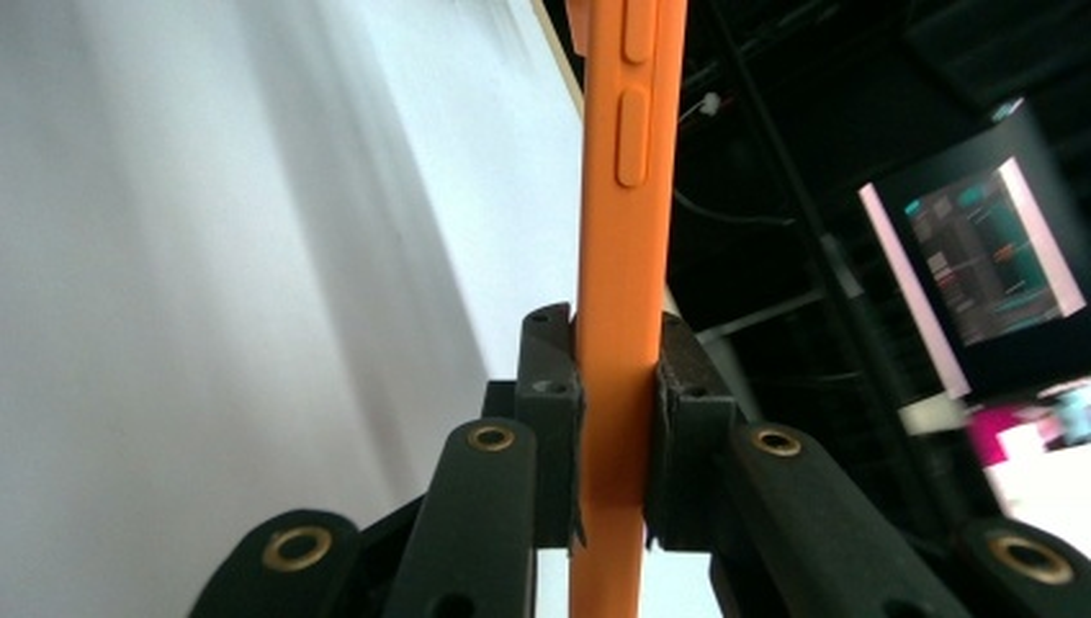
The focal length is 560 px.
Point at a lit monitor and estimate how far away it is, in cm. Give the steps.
Pixel: (986, 266)
Endpoints: (944, 153), (1048, 383)
Apparent size = sqrt((1048 - 944)**2 + (383 - 153)**2) = 252 px
Actual size ~ 56.5 cm
Distance = focal length * actual size / apparent size = 560 * 56.5 / 252 = 125.6 cm
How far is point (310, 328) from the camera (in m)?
0.162
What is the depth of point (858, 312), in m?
1.070
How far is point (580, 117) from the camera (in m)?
0.430
